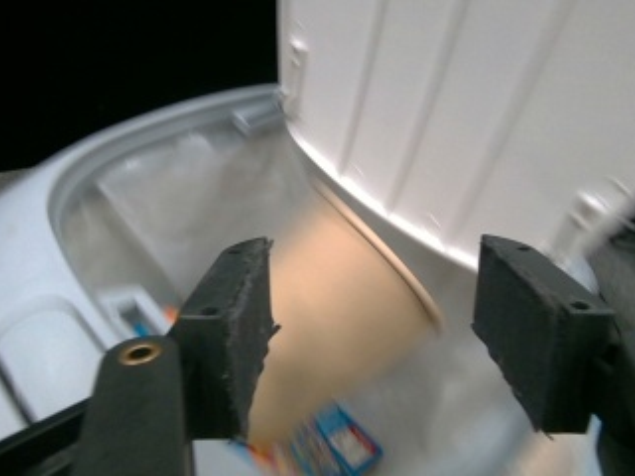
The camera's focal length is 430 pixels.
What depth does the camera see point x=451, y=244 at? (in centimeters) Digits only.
18.8

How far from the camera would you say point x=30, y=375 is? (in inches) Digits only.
4.2

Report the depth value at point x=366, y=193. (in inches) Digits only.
8.4

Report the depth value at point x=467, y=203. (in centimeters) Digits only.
17.7

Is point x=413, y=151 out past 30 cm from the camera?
No

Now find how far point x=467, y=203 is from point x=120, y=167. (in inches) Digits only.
5.8

